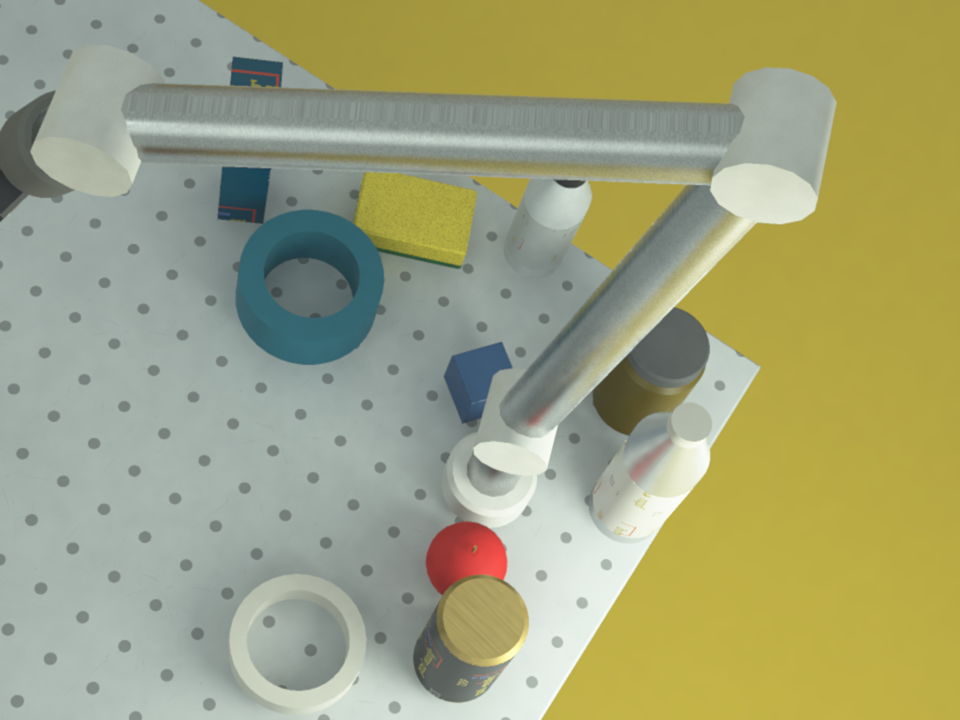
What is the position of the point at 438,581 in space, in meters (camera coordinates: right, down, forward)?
(-0.031, 0.166, 1.356)

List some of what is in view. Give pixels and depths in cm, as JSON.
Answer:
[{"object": "jar", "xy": [654, 373], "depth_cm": 136.9}, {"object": "can", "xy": [470, 638], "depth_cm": 125.5}]

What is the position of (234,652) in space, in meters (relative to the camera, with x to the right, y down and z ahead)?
(-0.179, 0.214, 1.321)

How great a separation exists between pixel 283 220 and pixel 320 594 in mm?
303

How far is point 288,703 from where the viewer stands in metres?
1.313

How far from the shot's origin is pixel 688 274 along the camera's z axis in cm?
102.0

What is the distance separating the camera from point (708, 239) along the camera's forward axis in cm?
98.1

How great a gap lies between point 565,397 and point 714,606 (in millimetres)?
996

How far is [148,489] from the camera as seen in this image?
1.383 metres

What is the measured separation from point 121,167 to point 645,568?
1.317 meters

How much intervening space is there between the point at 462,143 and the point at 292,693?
548 millimetres

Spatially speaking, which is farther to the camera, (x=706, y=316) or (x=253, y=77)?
(x=706, y=316)

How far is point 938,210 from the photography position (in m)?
2.417

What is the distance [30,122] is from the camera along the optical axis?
3.293 feet

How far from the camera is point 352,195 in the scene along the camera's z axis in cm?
151.5

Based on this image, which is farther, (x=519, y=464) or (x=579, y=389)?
(x=519, y=464)

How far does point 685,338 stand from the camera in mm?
1385

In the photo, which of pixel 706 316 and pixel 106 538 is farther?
pixel 706 316
